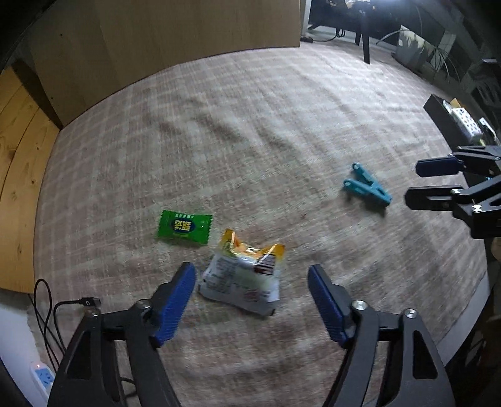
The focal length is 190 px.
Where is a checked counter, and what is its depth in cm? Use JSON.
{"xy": [250, 140], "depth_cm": 19.0}
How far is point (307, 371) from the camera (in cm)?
11.3
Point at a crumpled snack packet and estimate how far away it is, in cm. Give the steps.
Position in the image: (243, 277)
Opposite edges: (211, 260), (279, 283)
Size in the image = sqrt((279 - 211)^2 + (283 - 260)^2) = 72 px
Real size ≈ 5.3 cm
Depth = focal length * real size / size in the image = 190 * 5.3 / 72 = 14.0 cm
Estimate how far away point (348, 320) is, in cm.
6.6
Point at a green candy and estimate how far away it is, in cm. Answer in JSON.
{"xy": [185, 226], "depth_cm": 15.5}
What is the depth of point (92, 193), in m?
0.175
